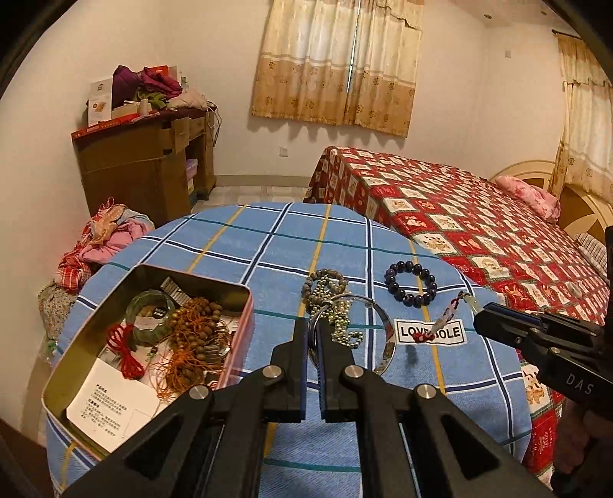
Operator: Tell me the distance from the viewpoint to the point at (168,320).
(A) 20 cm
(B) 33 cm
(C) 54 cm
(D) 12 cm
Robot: A
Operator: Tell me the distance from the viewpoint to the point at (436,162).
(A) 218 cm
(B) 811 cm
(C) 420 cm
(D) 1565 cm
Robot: A
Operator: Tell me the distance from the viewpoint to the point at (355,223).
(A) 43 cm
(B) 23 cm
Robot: A
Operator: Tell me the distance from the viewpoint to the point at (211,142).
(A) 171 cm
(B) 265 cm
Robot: A
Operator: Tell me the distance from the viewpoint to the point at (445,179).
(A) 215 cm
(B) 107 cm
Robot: B
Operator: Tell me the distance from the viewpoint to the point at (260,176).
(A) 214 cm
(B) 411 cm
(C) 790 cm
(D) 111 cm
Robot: A
